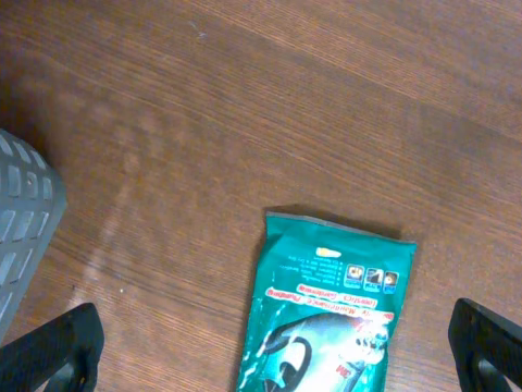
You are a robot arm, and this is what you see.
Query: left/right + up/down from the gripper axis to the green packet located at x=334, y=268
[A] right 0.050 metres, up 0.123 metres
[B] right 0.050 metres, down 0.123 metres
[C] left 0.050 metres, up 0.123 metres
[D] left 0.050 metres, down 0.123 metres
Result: [B]
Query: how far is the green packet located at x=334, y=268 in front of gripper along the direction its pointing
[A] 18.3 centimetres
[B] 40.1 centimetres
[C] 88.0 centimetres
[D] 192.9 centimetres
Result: [A]
